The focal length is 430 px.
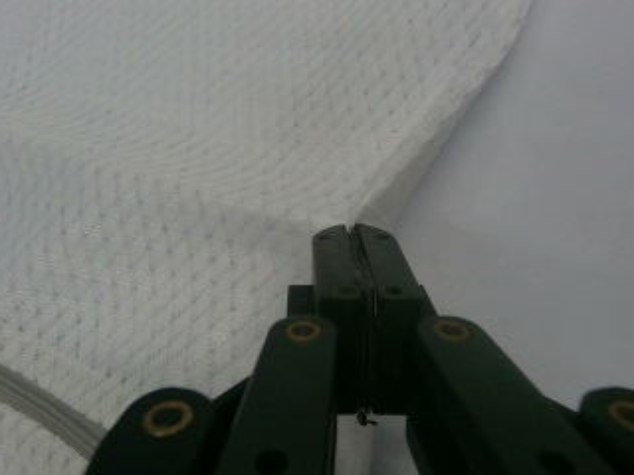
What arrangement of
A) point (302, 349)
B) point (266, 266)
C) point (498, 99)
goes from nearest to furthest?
point (302, 349)
point (266, 266)
point (498, 99)

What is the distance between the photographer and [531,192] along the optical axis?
0.144 metres

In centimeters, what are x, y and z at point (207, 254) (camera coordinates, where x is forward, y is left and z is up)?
(13.1, 3.4, -0.5)

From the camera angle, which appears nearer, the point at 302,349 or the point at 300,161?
the point at 302,349

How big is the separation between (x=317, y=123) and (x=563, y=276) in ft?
0.308

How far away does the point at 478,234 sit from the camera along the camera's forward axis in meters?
0.142

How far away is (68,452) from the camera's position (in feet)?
0.379

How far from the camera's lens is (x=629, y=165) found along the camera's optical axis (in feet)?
0.469

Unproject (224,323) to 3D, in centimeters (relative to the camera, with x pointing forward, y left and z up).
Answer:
(12.2, 2.6, -2.4)

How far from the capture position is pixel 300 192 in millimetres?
135

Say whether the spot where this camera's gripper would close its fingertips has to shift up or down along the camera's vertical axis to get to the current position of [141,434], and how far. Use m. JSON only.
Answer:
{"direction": "down", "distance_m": 0.018}

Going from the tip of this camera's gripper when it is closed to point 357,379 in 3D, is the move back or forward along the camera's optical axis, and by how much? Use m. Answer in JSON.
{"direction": "back", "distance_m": 0.033}

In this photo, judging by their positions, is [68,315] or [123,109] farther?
[123,109]

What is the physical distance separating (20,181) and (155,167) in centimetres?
5.6

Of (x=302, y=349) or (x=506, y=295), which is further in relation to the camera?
(x=506, y=295)

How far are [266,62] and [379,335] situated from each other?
0.128m

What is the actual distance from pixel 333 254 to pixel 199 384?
2.23 inches

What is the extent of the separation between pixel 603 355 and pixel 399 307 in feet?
0.300

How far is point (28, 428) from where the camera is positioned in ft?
0.393

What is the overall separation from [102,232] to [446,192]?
116mm

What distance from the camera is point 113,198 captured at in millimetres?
149

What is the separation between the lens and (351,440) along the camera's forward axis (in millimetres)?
107

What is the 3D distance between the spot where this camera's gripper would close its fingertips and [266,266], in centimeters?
2.7

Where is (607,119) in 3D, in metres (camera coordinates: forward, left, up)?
(0.148, -0.100, 0.041)

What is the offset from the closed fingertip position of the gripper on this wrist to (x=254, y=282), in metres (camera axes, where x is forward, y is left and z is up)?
(0.013, 0.026, -0.007)

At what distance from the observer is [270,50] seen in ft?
0.556

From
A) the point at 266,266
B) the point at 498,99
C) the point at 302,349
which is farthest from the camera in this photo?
the point at 498,99
